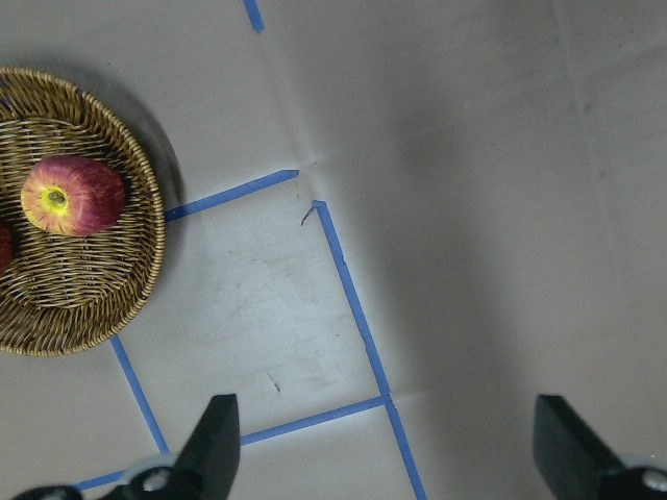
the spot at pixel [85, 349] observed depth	42.7 cm
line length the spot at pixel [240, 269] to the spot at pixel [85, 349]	15.0 cm
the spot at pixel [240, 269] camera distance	44.9 cm
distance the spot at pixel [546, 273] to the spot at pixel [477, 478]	21.6 cm
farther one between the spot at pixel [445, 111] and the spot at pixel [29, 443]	The spot at pixel [29, 443]
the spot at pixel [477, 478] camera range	48.2 cm
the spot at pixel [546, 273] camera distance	43.8 cm
